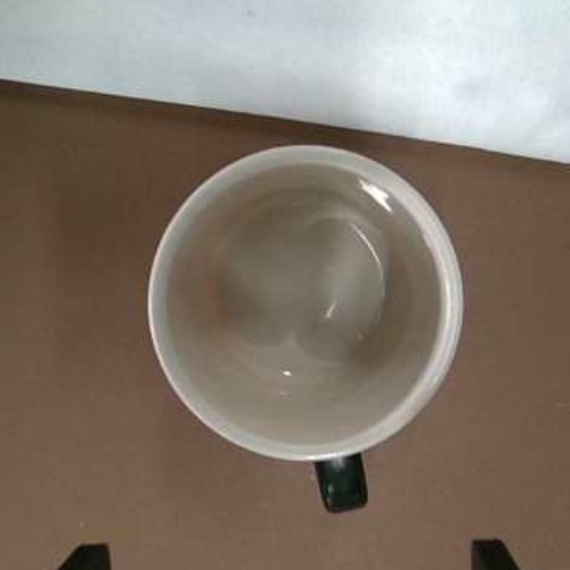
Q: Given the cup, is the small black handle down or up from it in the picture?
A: down
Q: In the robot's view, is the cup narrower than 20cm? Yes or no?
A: yes
